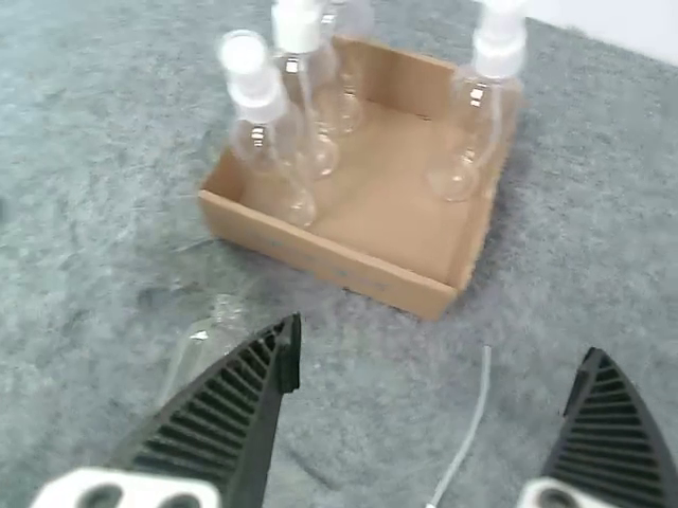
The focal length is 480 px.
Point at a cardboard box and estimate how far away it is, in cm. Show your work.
Pixel: (387, 240)
Edges: (318, 276), (406, 52)
Apparent size = √((406 - 318)² + (276 - 52)²) = 241 px
Physical size ≈ 16.4 cm
Distance = focal length × physical size / apparent size = 480 × 16.4 / 241 = 32.7 cm
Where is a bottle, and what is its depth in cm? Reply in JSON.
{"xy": [485, 90], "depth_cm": 24.2}
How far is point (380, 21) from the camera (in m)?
0.424
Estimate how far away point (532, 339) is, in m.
0.293
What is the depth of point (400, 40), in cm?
40.8
